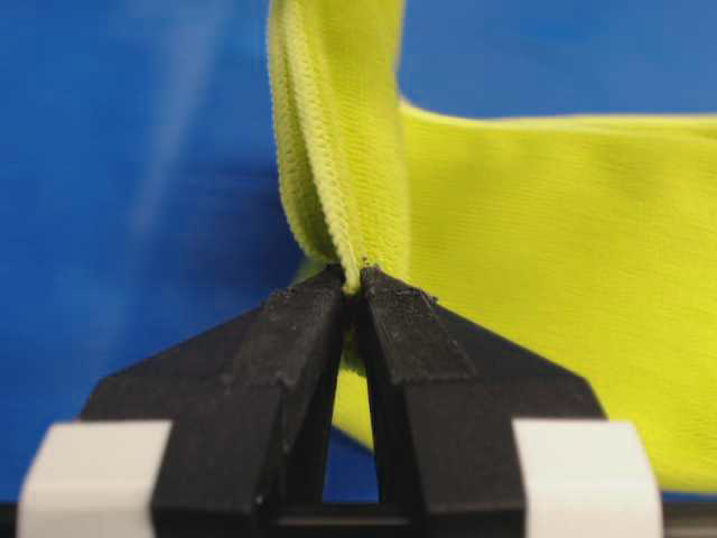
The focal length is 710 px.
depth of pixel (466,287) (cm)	23
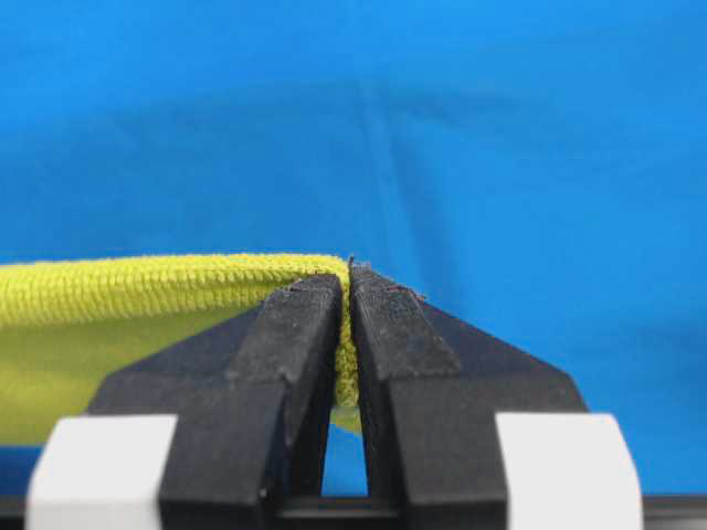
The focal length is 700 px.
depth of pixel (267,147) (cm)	37
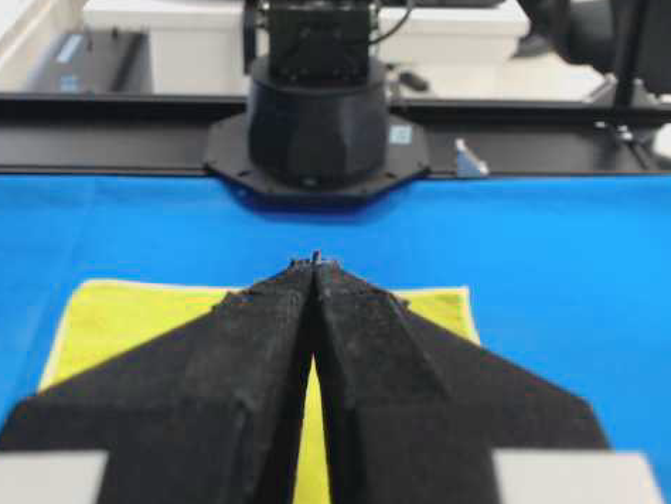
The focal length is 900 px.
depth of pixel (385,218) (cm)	73
